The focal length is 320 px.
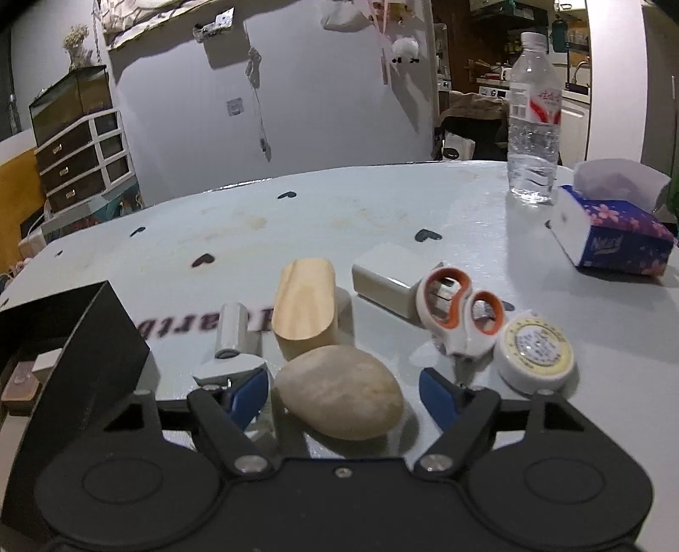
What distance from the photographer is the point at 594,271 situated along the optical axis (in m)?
0.227

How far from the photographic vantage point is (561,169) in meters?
0.443

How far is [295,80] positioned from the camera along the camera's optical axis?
84.5 centimetres

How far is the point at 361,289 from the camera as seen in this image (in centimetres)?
23.0

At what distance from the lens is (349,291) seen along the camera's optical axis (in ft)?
0.801

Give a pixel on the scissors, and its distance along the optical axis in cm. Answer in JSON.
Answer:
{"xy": [460, 305], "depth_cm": 18.8}

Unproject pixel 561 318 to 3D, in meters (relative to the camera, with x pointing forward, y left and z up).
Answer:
(0.193, -0.158, -0.018)

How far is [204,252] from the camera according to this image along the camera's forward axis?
328mm

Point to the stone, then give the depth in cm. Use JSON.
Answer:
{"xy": [339, 390], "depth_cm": 13.9}

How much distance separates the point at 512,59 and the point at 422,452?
136.83 inches

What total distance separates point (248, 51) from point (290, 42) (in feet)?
0.465

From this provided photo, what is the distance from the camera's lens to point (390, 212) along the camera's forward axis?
0.349 metres

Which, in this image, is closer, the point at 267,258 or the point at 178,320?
the point at 178,320

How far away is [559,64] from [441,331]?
2.879 metres

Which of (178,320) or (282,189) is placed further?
(282,189)

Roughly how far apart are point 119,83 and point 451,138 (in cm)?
122.8

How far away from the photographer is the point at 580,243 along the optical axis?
0.221 metres

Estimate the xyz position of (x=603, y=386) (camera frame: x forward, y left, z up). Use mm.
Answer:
(143, -161, -57)

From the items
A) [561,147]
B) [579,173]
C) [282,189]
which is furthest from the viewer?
[561,147]
